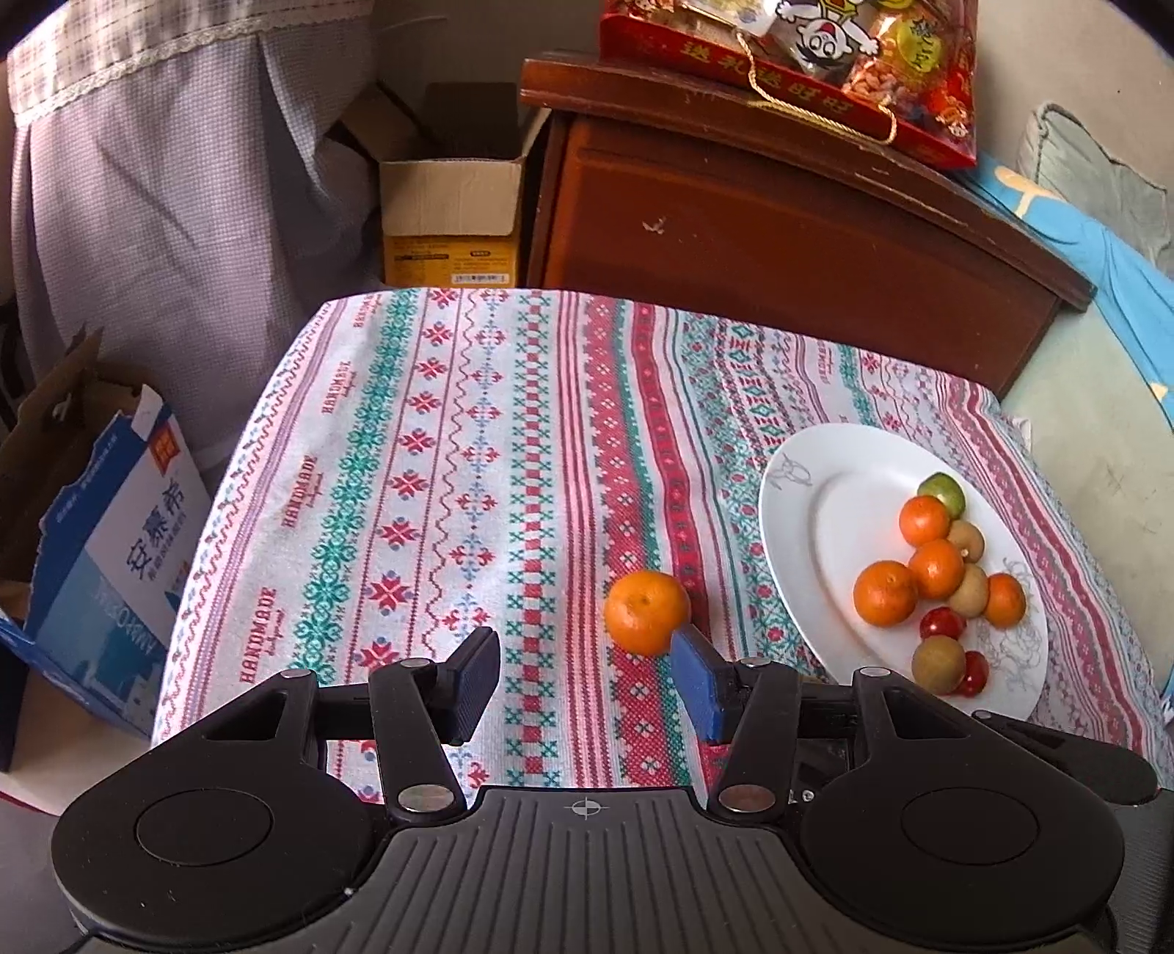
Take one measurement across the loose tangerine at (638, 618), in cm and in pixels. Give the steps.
True size: about 3.3 cm
Opposite edges: (618, 646), (671, 576)
Apparent size = sqrt((671 - 618)^2 + (646 - 576)^2) = 88 px
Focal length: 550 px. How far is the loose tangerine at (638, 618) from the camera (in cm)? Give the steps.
Depth = focal length * true size / apparent size = 550 * 3.3 / 88 = 20.6 cm
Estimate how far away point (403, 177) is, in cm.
38.9
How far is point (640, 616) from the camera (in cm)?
19.7
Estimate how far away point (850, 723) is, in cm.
8.8
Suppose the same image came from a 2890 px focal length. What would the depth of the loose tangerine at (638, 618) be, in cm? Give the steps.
Depth = focal length * true size / apparent size = 2890 * 3.3 / 88 = 108.4 cm
